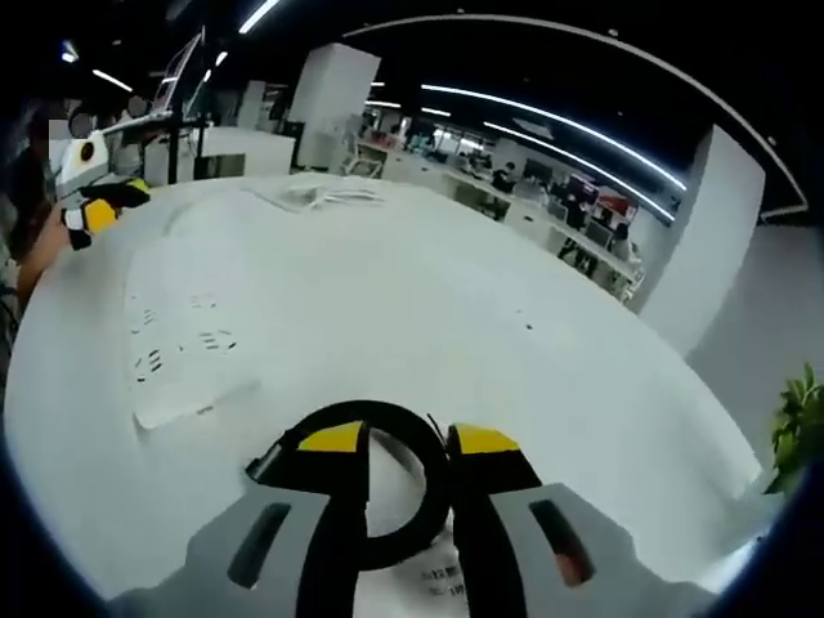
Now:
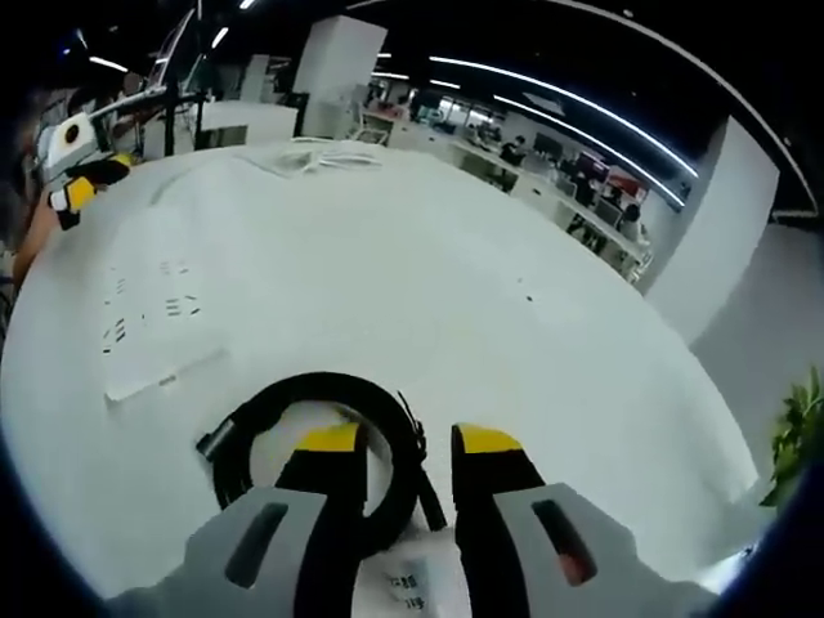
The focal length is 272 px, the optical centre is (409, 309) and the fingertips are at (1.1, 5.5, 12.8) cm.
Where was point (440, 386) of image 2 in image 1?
[460, 408]
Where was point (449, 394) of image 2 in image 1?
[468, 414]
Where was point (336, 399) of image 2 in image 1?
[371, 425]
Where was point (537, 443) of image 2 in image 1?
[547, 456]
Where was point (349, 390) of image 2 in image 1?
[383, 416]
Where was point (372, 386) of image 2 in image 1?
[406, 412]
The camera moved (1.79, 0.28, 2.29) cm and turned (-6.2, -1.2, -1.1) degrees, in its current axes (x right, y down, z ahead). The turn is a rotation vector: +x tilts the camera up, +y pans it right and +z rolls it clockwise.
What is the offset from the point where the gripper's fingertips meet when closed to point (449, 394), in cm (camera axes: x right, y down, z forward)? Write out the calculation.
Match in image 1: (468, 414)
Lens distortion: too large to triangulate
Depth by eye: about 17.1 cm
Right of the camera: about 2.6 cm
Down from the camera: about 5.6 cm
From the fingertips = (right, down, depth) - fingertips = (2.6, 5.6, 17.1) - (1.1, 5.5, 12.8) = (1.5, 0.1, 4.3) cm
Between the fingers? no
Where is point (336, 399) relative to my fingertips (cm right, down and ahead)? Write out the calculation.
Match in image 1: (371, 425)
Lens distortion: small
Corrected for the turn = (371, 425) rotated by (6.2, 1.2, 1.1) degrees = (376, 391)
Disparity in x = 376 - 336 = 40 px
Pixels from centre = 376 - 409 = -33 px
Depth = (focal length * move right - pixels from centre * move ahead) / disparity = (272 * 1.79 - (-33) * 2.29) / 40 = (486.88 - (-75.57)) / 40 = 562.45 / 40 = 14.1 cm
Right of the camera: about -4.0 cm
Down from the camera: about 5.0 cm
From the fingertips = (right, down, depth) - fingertips = (-4.0, 5.0, 14.1) - (1.1, 5.5, 12.8) = (-5.1, -0.5, 1.3) cm
Between the fingers? no
